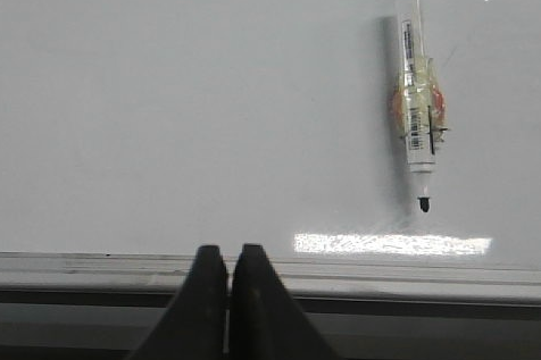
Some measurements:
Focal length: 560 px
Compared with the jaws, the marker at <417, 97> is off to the right.
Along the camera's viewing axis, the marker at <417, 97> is 0.315 m out.
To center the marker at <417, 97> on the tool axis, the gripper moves 0.108 m to the right and 0.023 m down.
